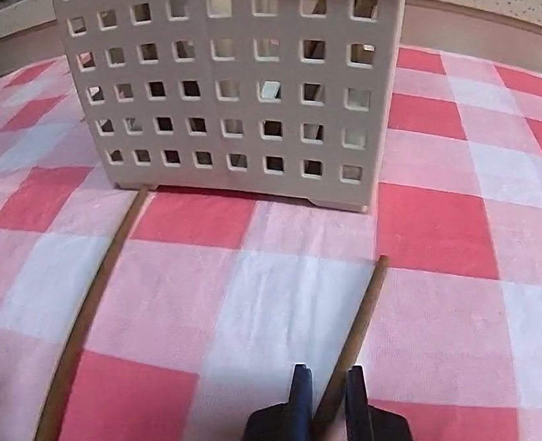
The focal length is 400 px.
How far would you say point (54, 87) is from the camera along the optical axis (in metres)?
0.365

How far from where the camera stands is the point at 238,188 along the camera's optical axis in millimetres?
191

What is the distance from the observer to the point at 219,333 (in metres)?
0.144

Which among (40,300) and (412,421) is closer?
(412,421)

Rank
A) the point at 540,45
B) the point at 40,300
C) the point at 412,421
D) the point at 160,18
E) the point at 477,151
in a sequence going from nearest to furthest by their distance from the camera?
the point at 412,421
the point at 160,18
the point at 40,300
the point at 477,151
the point at 540,45

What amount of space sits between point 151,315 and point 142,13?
4.71 inches

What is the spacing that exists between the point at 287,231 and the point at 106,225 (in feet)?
0.300

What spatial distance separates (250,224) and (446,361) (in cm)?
10.3

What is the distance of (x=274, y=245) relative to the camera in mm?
174

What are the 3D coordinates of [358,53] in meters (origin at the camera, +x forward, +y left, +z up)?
(0.135, -0.029, 0.061)

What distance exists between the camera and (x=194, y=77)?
15.5cm

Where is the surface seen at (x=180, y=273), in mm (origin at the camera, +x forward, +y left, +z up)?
(166, 38, -21)

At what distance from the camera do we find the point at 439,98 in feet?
0.906

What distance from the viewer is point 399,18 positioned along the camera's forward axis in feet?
0.389

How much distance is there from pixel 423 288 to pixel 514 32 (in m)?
0.331

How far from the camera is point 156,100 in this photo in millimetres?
168

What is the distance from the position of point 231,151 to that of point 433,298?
0.105 m

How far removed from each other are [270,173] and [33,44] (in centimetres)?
47.6

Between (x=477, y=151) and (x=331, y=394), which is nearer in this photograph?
(x=331, y=394)

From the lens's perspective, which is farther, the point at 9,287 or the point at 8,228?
the point at 8,228

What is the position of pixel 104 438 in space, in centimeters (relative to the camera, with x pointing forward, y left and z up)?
(11.5, 6.0, -7.0)

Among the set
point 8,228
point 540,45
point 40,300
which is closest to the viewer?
point 40,300

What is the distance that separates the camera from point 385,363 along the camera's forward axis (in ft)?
0.422
